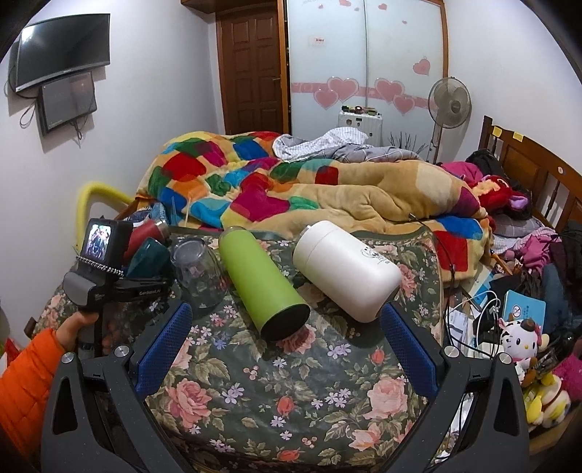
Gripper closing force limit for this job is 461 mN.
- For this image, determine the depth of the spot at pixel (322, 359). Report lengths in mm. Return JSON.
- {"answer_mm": 233}
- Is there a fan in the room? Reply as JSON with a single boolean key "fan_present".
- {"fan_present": true}
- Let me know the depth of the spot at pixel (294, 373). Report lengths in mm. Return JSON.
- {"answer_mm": 224}
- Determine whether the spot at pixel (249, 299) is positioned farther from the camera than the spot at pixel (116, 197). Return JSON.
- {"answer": false}
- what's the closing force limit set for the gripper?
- The gripper closing force limit is 461 mN.
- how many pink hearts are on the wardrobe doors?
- five hearts
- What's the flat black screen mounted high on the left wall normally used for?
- It's normally used for watching TV or showing video.
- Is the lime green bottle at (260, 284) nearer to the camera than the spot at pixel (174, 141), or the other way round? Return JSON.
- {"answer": "lime green bottle at (260, 284)"}
